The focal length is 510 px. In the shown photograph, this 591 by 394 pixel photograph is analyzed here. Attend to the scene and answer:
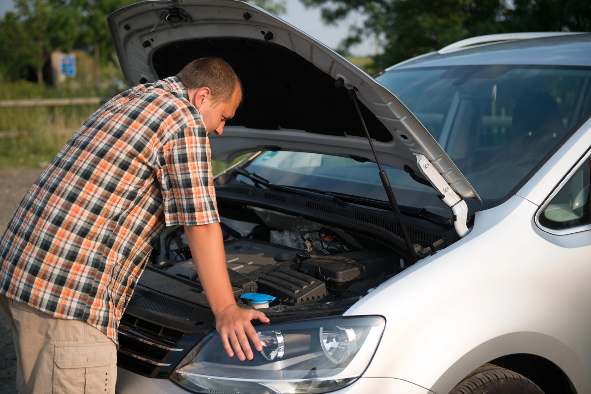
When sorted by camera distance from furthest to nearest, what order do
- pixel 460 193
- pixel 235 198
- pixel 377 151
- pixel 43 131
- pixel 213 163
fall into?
1. pixel 43 131
2. pixel 213 163
3. pixel 235 198
4. pixel 377 151
5. pixel 460 193

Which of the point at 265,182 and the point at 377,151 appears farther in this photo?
the point at 265,182

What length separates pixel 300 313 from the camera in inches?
68.0

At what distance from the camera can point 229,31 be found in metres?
2.17

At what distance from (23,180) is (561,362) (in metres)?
8.93

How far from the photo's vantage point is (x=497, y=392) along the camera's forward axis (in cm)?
177

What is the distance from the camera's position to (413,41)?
404 inches

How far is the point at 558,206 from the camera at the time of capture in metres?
1.97

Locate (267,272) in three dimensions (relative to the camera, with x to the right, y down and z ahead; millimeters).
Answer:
(-122, 332, 2244)

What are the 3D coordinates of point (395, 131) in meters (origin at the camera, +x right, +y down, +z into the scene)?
(0.39, -0.26, 2.00)

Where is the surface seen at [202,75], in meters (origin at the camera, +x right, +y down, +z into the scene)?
(-0.34, -0.44, 1.85)

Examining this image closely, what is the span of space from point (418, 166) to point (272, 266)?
2.65ft

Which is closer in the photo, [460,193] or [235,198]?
[460,193]

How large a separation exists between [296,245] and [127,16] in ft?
4.59

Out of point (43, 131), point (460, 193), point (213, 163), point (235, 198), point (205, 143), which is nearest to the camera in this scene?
point (205, 143)

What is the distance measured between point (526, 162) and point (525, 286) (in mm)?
774

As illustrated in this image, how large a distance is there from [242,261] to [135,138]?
1009mm

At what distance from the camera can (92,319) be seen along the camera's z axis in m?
1.66

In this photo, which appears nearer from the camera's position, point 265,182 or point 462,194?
point 462,194

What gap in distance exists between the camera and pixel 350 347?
1579 mm

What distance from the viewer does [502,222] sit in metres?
1.83

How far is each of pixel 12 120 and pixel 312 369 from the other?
1180 centimetres

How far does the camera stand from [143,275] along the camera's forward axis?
7.62 feet
